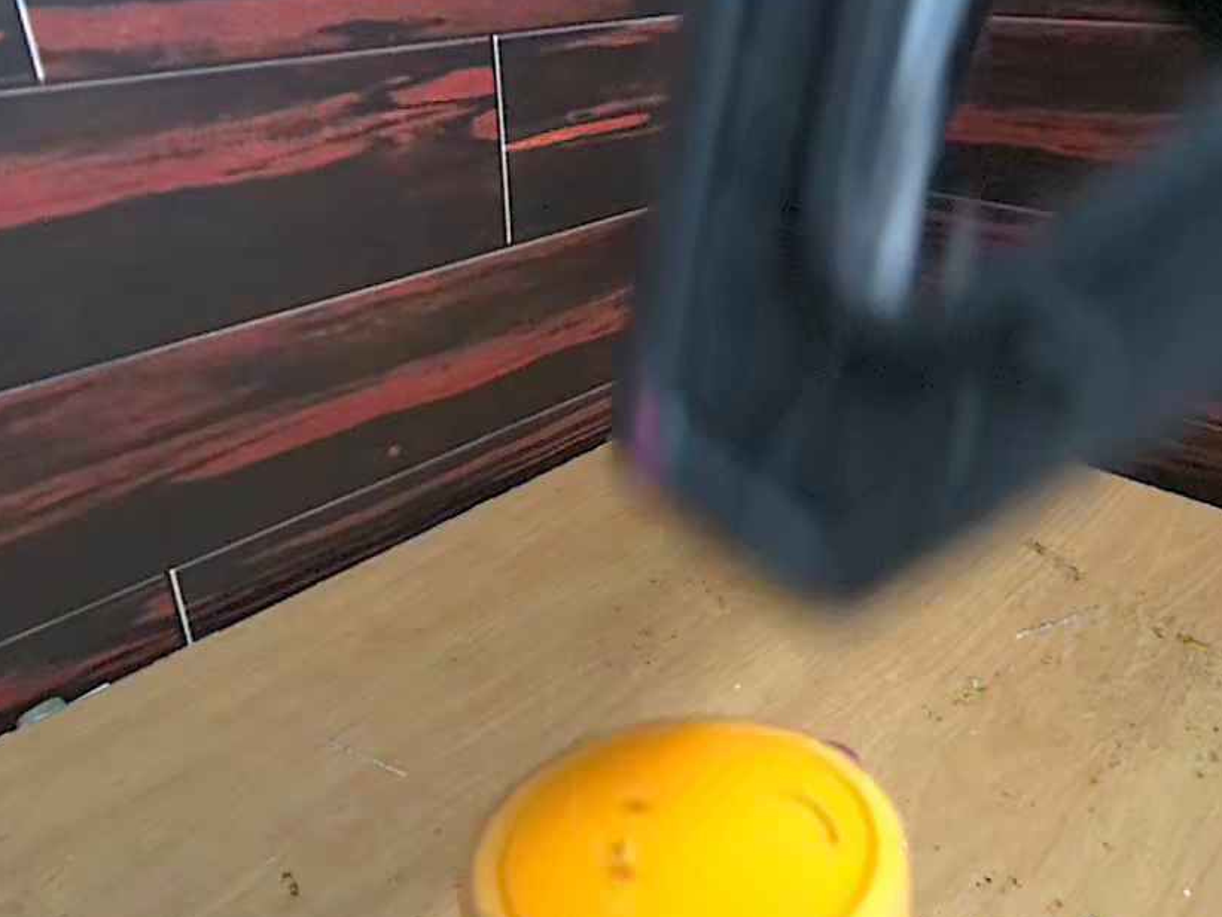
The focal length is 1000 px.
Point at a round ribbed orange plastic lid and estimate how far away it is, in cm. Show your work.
Position in the image: (694, 849)
Endpoints: (508, 916), (865, 797)
Apparent size = sqrt((865 - 508)^2 + (916 - 797)^2) = 376 px
Real size ≈ 2.7 cm
Depth = focal length * real size / apparent size = 1000 * 2.7 / 376 = 7.2 cm
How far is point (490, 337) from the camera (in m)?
0.61
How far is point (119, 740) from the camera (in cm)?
45.5
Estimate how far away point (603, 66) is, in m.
0.61
